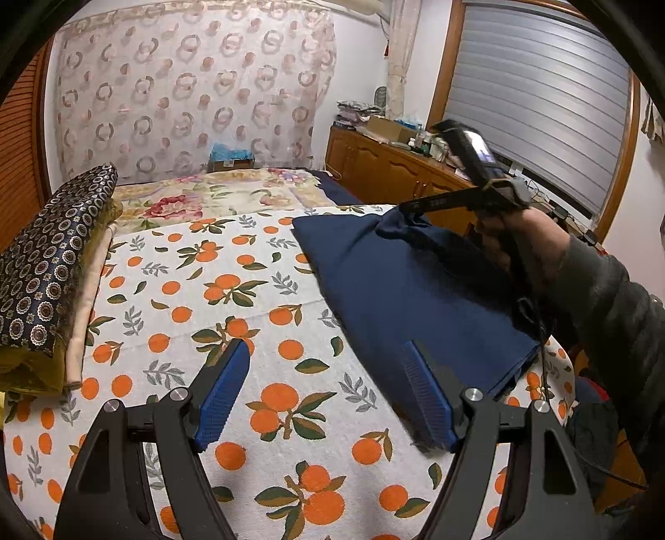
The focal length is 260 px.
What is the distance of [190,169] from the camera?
1635 millimetres

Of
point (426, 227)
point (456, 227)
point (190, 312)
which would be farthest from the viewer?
point (456, 227)

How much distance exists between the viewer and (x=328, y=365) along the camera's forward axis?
200 millimetres

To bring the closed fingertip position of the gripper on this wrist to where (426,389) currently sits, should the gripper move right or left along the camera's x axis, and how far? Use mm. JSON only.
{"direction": "right", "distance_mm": 36}

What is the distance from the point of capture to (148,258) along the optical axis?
24.9 cm

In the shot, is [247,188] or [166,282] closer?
[166,282]

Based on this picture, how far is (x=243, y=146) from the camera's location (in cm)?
173.5

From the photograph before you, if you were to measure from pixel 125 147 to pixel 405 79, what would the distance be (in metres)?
2.245

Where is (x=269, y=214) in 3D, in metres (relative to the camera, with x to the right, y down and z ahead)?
(-0.087, -0.096, 0.367)

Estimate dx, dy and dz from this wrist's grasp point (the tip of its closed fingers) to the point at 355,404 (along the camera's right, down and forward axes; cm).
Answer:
(2.0, 5.8, 4.6)

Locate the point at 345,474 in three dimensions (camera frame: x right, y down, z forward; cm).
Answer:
(1.1, 12.7, 13.2)

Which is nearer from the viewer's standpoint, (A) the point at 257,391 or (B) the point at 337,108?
(A) the point at 257,391

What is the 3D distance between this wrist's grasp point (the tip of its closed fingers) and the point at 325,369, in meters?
0.075

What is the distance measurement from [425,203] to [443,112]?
6.113 feet

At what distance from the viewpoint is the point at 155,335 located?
0.180 metres

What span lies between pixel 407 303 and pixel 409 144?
1726 millimetres

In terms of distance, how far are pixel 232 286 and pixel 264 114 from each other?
6.346ft

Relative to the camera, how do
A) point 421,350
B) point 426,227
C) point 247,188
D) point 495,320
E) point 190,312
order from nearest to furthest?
point 421,350
point 190,312
point 495,320
point 426,227
point 247,188

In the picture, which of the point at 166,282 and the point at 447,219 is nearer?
the point at 166,282

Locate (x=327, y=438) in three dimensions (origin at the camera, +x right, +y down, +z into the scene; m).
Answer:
(-0.001, 0.108, 0.152)

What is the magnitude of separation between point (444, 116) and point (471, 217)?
3.333 ft

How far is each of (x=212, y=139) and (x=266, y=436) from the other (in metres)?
2.027

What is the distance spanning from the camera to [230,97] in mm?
1440

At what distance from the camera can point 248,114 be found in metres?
1.592

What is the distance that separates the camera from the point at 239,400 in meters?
0.161

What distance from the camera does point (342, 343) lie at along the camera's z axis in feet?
0.718

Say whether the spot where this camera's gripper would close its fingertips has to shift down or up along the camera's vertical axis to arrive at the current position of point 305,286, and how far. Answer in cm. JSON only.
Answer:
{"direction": "up", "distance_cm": 2.8}
